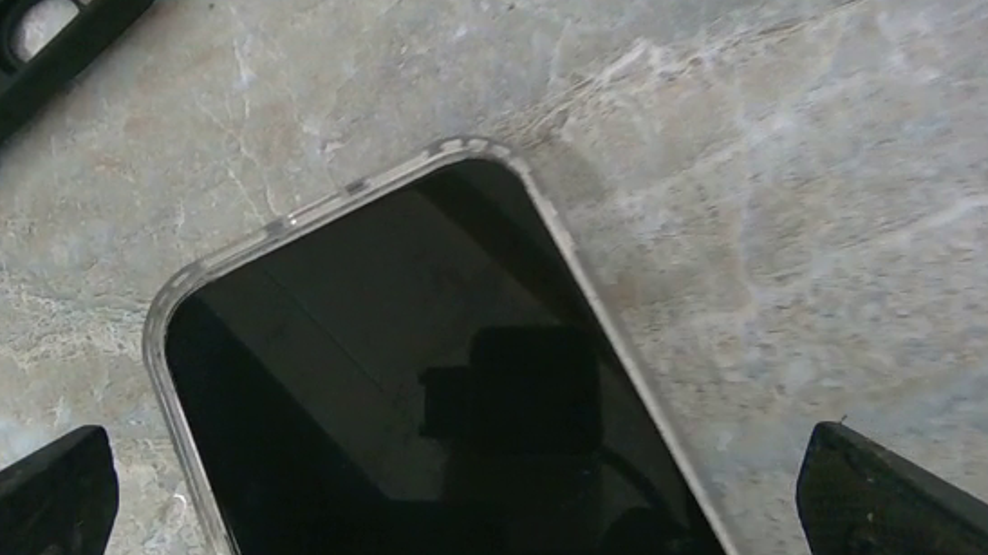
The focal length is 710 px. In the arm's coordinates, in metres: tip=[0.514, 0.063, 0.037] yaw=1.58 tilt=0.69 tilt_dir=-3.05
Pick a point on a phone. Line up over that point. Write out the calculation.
Phone: pixel (456, 422)
Going straight down, the gripper lands at: (466, 449)
Gap right in the image ≈ -0.002 m
Gap up in the image ≈ 0.004 m
Image right, in the arm's axes = (cos(yaw), sin(yaw)) = (cos(1.58), sin(1.58)) = (-0.009, 1.000)
Image up, in the arm's axes = (-sin(yaw), cos(yaw)) = (-1.000, -0.009)
Move = gap right × image right + gap up × image up = -0.002 × (-0.009, 1.000) + 0.004 × (-1.000, -0.009) = (-0.004, -0.002) m
Goal = tip + move = (0.514, 0.063) + (-0.004, -0.002) = (0.510, 0.061) m
Length of the move = √((-0.004)² + (-0.002)²) = 0.004 m
Lined up before the move (within 0.02 m)? 0.004 < 0.02, so yes
